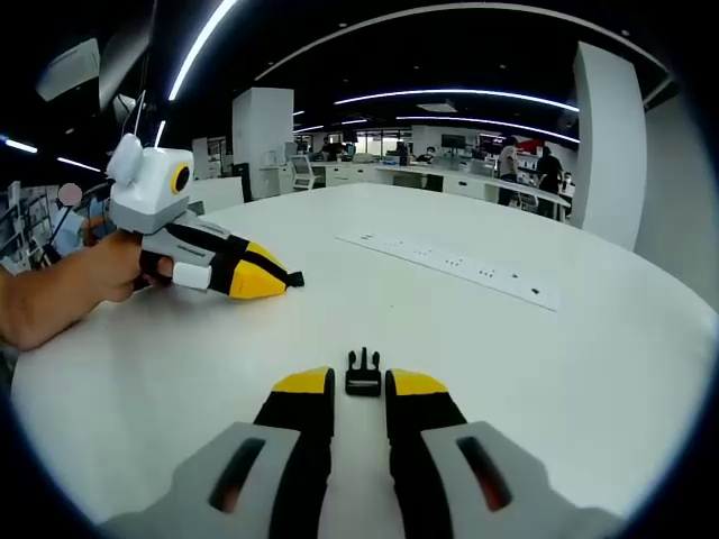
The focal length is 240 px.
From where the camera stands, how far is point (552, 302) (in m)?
0.182

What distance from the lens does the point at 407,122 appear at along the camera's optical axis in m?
4.616

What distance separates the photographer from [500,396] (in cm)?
10.5

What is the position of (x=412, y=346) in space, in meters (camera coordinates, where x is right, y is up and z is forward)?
(0.036, -0.052, 0.150)

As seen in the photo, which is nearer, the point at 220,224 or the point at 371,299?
the point at 371,299

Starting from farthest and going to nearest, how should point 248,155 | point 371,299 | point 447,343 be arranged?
point 248,155, point 371,299, point 447,343

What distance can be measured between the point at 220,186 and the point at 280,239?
76.07 inches

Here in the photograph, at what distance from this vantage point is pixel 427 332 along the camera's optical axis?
16.2 centimetres

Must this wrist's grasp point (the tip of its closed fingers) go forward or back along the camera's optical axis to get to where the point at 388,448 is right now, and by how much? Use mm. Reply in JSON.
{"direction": "back", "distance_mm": 41}

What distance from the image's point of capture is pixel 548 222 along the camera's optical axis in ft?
1.694

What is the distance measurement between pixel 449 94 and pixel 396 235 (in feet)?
17.399

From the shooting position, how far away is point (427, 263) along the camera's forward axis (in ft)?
0.859

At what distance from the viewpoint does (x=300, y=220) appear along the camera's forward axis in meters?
0.428

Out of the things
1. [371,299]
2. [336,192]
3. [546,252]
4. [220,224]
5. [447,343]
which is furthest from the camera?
[336,192]

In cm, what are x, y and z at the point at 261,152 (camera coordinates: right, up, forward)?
(-193.0, 233.1, 399.2)

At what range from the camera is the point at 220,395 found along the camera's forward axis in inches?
4.23

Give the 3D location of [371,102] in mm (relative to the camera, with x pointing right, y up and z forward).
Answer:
(300, 3884, 4498)

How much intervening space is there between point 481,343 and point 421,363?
5.0 centimetres

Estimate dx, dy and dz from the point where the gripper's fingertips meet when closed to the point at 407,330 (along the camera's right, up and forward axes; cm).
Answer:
(2.4, 1.1, 3.7)

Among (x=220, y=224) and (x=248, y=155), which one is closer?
(x=220, y=224)

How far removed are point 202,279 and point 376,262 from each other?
7.12 inches

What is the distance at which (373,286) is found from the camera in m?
0.218

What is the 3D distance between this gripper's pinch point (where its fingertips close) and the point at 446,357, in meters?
0.047

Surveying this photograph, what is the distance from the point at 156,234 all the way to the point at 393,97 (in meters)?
5.637

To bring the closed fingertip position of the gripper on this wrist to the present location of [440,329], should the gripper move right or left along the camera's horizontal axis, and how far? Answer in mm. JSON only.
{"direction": "right", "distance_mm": 50}

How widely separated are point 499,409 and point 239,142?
5.390m

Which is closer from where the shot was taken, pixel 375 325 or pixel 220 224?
pixel 375 325
